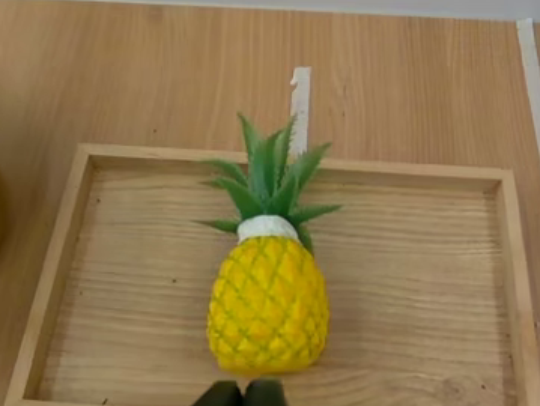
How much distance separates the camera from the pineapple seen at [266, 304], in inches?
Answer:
The pineapple seen at [266, 304] is at a depth of 10 inches.
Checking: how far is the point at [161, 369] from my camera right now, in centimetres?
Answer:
Looking through the camera, the point at [161, 369] is about 30 centimetres away.
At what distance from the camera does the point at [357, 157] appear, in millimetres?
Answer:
The point at [357, 157] appears at a camera distance of 377 millimetres.
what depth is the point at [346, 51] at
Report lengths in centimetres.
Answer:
From the viewpoint of this photo, the point at [346, 51] is 42 centimetres away.
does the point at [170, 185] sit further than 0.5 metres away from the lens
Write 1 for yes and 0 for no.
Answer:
0
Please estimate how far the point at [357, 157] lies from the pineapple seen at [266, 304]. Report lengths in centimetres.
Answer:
The vector from the point at [357, 157] to the pineapple seen at [266, 304] has a length of 15 centimetres.
